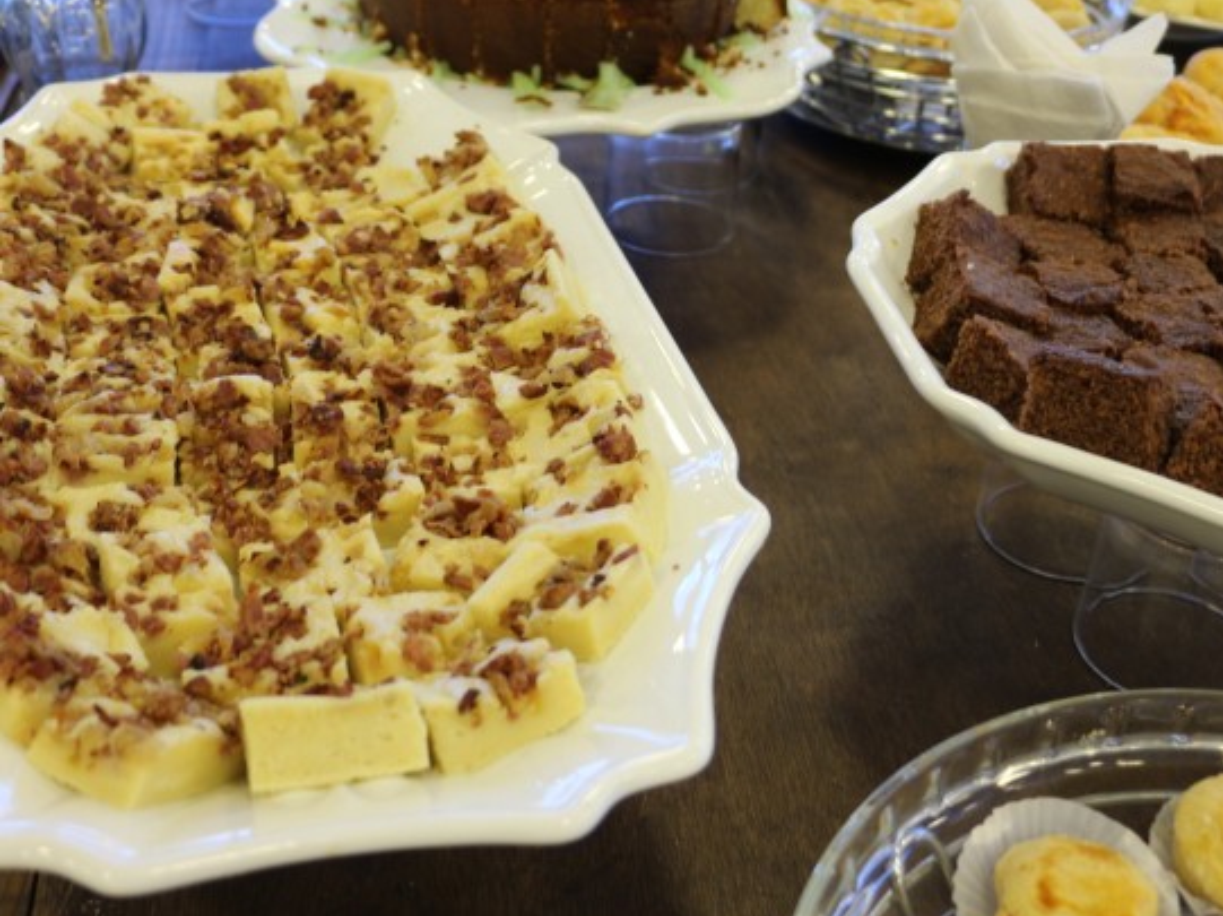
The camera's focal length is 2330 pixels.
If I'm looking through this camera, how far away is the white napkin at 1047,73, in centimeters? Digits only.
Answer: 124.3
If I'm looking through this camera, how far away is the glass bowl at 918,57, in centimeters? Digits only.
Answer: 135.5
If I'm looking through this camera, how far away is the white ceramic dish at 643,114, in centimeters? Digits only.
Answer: 125.4
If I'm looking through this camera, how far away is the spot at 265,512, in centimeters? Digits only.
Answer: 93.9
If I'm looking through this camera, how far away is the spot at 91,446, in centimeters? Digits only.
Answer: 95.1
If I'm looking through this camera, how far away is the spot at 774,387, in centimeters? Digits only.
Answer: 116.3
